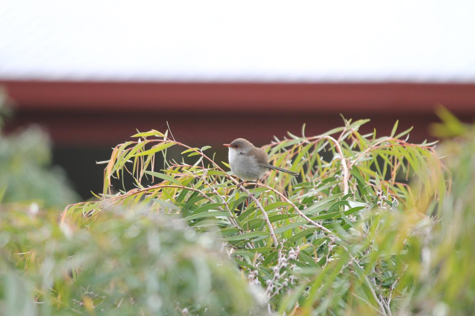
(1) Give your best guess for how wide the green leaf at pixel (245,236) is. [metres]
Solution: Around 0.009 m, I'd say.
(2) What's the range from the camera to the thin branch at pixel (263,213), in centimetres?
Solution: About 107.8 cm.
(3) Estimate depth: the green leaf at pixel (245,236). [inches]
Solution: That's 42.8 in.
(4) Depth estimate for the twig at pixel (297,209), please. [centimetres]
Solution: I'd estimate 110.4 cm.
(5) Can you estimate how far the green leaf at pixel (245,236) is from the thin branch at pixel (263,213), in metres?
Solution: It's about 0.042 m.
